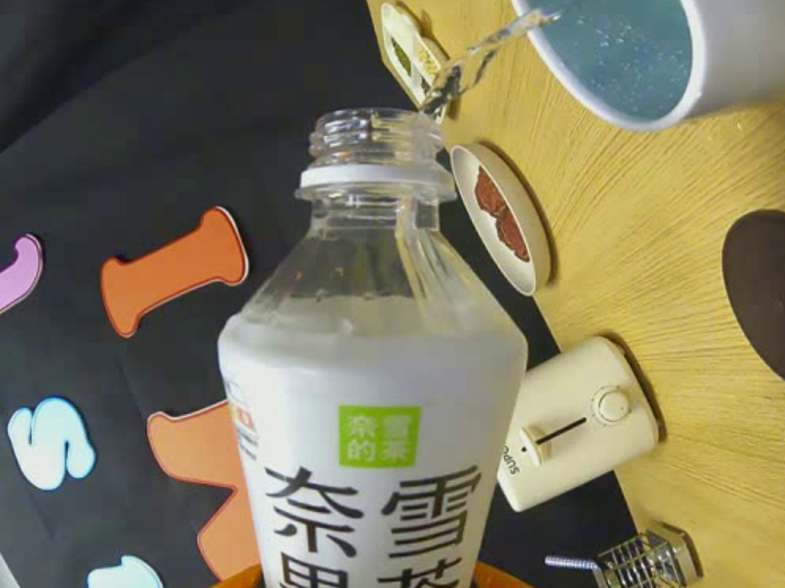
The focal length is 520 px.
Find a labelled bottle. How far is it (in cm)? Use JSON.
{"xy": [371, 343], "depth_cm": 7.7}
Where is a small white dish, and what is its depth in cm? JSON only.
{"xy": [518, 201], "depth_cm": 46.5}
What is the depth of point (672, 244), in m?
0.26
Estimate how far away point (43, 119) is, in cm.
92.7
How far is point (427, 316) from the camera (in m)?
0.08
